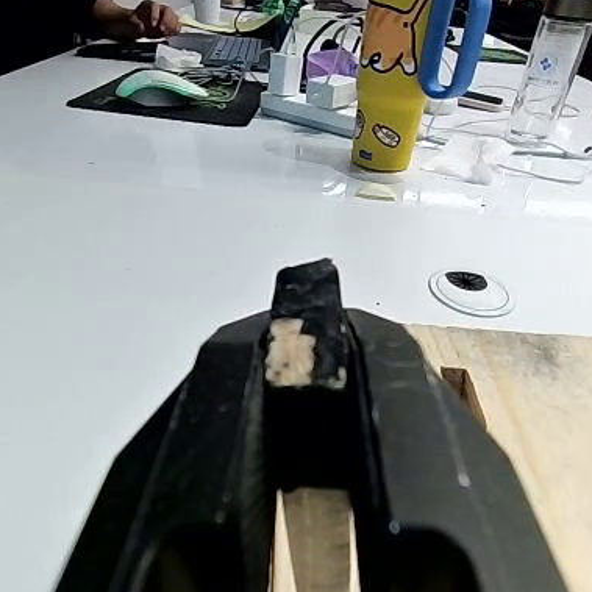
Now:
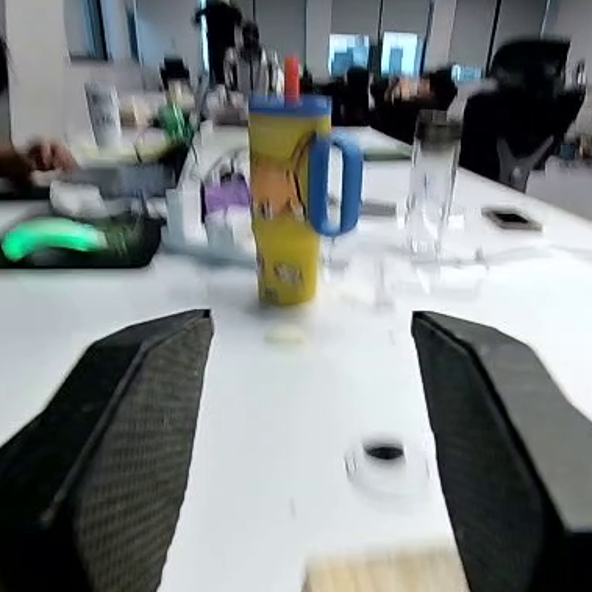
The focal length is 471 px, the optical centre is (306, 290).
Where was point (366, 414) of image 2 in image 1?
[452, 257]
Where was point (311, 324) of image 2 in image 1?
[402, 187]
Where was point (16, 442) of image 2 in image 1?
on the gripper
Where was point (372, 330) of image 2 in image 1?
[464, 198]
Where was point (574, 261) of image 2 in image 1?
out of view
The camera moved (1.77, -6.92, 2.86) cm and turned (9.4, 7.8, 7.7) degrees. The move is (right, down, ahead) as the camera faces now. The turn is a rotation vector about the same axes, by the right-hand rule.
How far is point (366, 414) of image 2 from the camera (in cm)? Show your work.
Match in image 1: (452, 257)
Lens distortion: small
With the camera's turn undone = (452, 257) rotated by (-9.4, -7.8, -7.7) degrees = (384, 320)
Parallax in y = 320 - 414 = -94 px
Pixels from centre = 320 - 290 = 30 px
Depth = (focal length · move down - pixels from centre · move ahead) / parallax = (471 · (-6.92) - 30 · 2.86) / (-94) = (-3259.32 - 85.8) / (-94) = -3345.12 / (-94) = 35.6 cm
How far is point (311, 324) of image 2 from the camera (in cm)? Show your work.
Match in image 1: (402, 187)
Lens distortion: small
With the camera's turn undone = (402, 187) rotated by (-9.4, -7.8, -7.7) degrees = (326, 260)
Parallax in y = 260 - 324 = -64 px
Pixels from centre = 260 - 290 = -30 px
Depth = (focal length · move down - pixels from centre · move ahead) / parallax = (471 · (-6.92) - (-30) · 2.86) / (-64) = (-3259.32 - (-85.8)) / (-64) = -3173.52 / (-64) = 49.6 cm
